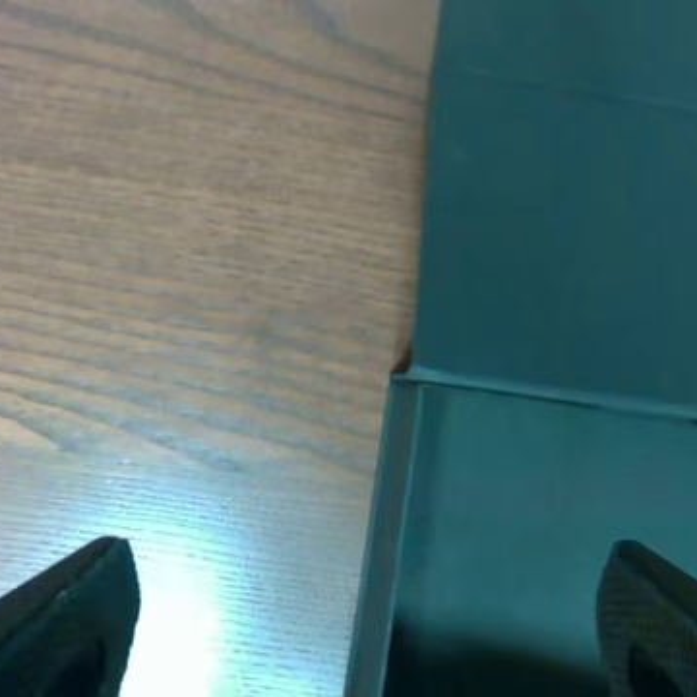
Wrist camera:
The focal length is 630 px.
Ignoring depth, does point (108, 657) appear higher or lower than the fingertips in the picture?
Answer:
Lower
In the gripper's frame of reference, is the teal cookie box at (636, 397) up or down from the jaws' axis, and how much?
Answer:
0.053 meters down
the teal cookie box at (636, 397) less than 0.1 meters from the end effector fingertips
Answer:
No
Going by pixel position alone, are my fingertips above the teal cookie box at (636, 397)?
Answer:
No
